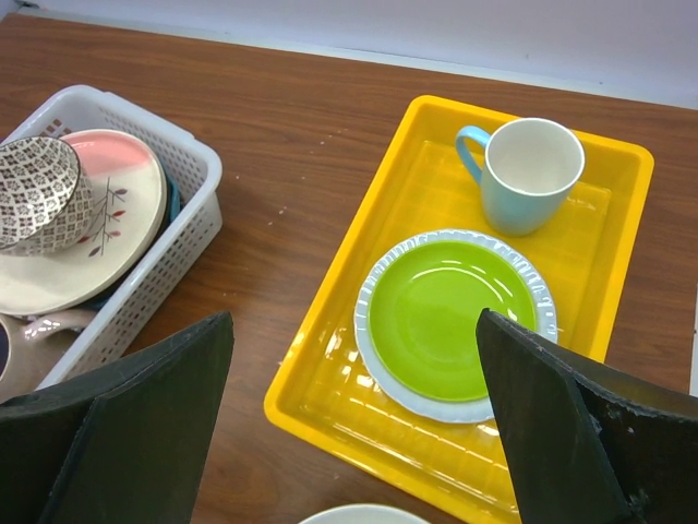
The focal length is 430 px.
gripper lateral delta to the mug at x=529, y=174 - Right by 168 millimeters.
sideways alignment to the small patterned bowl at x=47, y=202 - Left by 268 millimeters.
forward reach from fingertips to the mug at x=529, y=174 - 255 millimeters.
